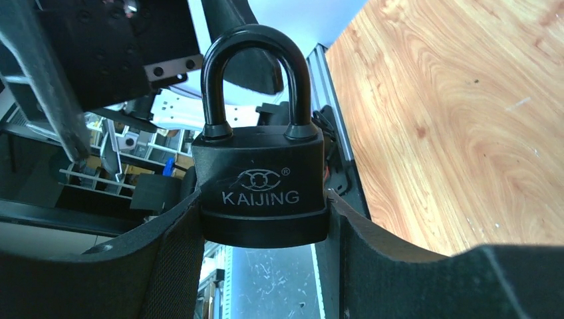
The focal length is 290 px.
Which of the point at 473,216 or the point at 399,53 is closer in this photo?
the point at 473,216

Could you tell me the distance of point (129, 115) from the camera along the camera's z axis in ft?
1.58

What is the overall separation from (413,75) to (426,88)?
0.120ft

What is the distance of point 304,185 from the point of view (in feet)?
0.37

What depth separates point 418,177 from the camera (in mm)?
358

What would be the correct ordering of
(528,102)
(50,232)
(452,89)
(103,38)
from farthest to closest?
1. (50,232)
2. (452,89)
3. (528,102)
4. (103,38)

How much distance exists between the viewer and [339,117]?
541 mm

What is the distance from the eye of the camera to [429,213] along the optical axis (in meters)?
0.33

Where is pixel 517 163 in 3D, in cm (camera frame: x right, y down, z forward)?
(22.7, 0.6, 27.0)

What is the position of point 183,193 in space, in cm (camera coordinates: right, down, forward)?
(-114.8, 42.1, 341.6)

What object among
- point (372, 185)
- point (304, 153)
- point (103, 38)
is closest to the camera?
point (304, 153)

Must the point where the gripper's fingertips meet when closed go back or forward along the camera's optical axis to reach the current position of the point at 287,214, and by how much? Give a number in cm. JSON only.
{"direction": "back", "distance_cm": 3.4}

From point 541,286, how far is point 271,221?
0.289 feet

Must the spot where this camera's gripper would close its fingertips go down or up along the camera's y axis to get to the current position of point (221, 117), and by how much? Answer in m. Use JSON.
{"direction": "up", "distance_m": 0.035}

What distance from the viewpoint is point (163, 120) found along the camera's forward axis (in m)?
0.48

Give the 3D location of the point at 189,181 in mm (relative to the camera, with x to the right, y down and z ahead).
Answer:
(-1064, 277, 3402)

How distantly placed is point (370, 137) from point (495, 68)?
180mm

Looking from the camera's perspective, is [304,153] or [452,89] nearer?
[304,153]

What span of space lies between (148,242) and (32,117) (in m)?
0.12

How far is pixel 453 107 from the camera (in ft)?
1.13

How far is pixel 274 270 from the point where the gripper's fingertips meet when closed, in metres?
0.47

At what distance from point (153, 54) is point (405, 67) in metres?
0.38

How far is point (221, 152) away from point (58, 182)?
5097 millimetres

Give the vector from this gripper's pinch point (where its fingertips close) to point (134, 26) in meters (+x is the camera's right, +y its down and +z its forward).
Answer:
(-0.075, -0.092, 0.008)

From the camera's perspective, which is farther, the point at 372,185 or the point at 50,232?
the point at 50,232

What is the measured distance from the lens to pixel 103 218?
371.0 centimetres

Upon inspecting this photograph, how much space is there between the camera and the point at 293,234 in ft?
0.37
